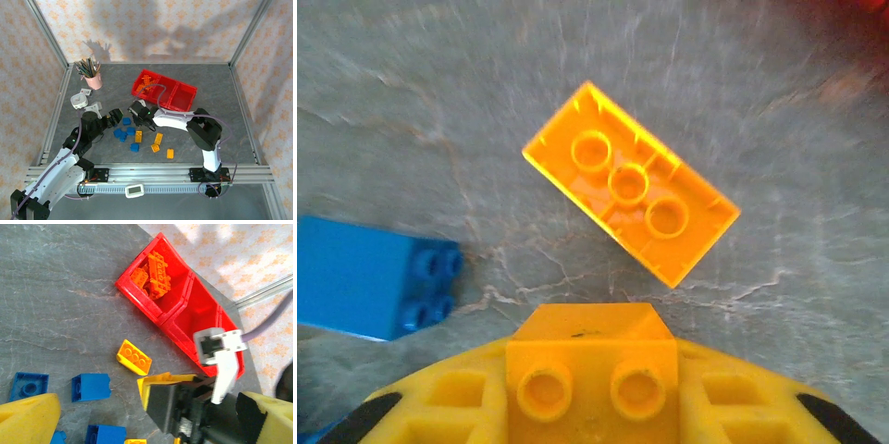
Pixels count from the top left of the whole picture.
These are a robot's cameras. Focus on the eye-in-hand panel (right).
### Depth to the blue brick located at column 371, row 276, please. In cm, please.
Around 10.7 cm.

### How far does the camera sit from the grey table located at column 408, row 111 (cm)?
14.5 cm or so.

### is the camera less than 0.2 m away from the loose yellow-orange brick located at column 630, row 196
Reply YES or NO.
YES

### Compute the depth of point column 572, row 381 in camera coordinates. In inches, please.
Estimated at 2.6 in.

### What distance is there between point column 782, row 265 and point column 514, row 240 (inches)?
roughly 3.9 in

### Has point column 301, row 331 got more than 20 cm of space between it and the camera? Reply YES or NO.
NO

